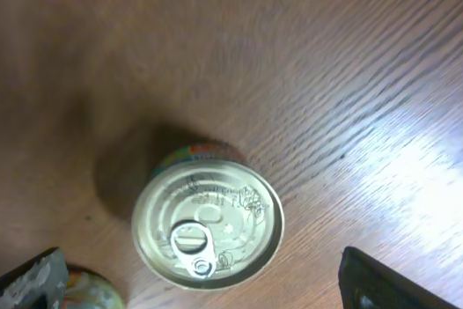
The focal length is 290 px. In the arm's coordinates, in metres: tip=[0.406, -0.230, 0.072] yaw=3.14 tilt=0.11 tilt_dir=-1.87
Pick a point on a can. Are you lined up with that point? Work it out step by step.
Can: pixel (208, 224)
Going straight down, the gripper lands at: (202, 197)
Gap right in the image ≈ 0.003 m
Gap up in the image ≈ -0.014 m
Image right, in the arm's axes = (cos(yaw), sin(yaw)) = (cos(3.14), sin(3.14)) = (-1.000, 0.002)
Image up, in the arm's axes = (-sin(yaw), cos(yaw)) = (-0.002, -1.000)
Move = gap right · image right + gap up · image up = 0.003 · (-1.000, 0.002) + (-0.014) · (-0.002, -1.000) = (-0.003, 0.014) m
Goal = tip + move = (0.406, -0.230) + (-0.003, 0.014) = (0.403, -0.216) m
Length of the move = √((-0.003)² + 0.014²) = 0.014 m
Lined up (within 0.02 m)? 0.014 < 0.02, so yes
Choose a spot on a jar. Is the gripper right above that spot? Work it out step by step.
Jar: pixel (93, 299)
Going straight down, the gripper lands at: (202, 197)
Gap right in the image ≈ -0.067 m
Gap up in the image ≈ -0.075 m
Image right, in the arm's axes = (cos(yaw), sin(yaw)) = (cos(3.14), sin(3.14)) = (-1.000, 0.002)
Image up, in the arm's axes = (-sin(yaw), cos(yaw)) = (-0.002, -1.000)
Move = gap right · image right + gap up · image up = -0.067 · (-1.000, 0.002) + (-0.075) · (-0.002, -1.000) = (0.067, 0.075) m
Goal = tip + move = (0.406, -0.230) + (0.067, 0.075) = (0.473, -0.155) m
Length of the move = √(0.067² + 0.075²) = 0.101 m
Lined up (within 0.02 m)? 0.101 ≥ 0.02, so no
